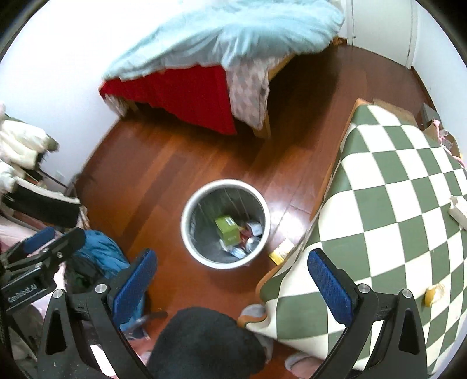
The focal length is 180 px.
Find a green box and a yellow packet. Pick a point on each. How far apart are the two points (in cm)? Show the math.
Green box: pixel (228, 227), depth ≈ 57.9 cm
Yellow packet: pixel (281, 248), depth ≈ 64.0 cm
Difference across the image ≈ 21.6 cm
Depth difference = 64.0 − 57.9 = 6.1 cm
Total distance = √(difference across the image² + depth difference²) = √(21.6² + 6.1²) = 22.4 cm
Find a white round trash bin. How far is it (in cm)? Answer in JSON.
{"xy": [187, 236], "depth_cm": 47.2}
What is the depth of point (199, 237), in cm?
53.0
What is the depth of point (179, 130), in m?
1.070
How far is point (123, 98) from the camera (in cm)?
124.4
